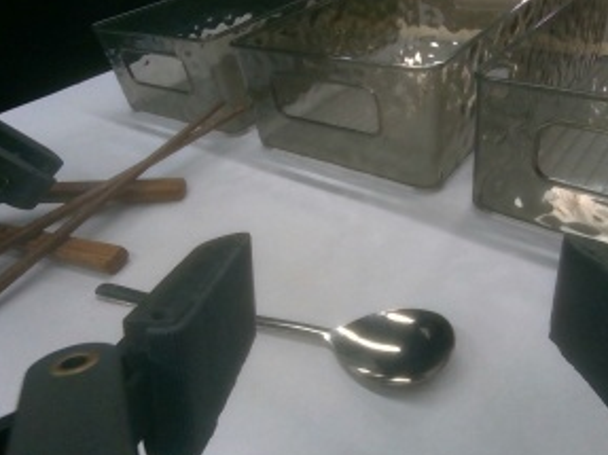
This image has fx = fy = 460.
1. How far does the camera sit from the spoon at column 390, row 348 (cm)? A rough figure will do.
approx. 17 centimetres
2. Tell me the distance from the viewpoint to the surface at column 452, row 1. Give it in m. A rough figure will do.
approx. 0.44 metres
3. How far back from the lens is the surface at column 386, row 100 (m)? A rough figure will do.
approx. 0.25 metres
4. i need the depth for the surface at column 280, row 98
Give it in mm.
approx. 308 millimetres
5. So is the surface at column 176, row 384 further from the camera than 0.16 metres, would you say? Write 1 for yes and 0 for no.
0
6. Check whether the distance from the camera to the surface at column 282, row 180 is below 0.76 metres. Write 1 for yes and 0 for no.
1
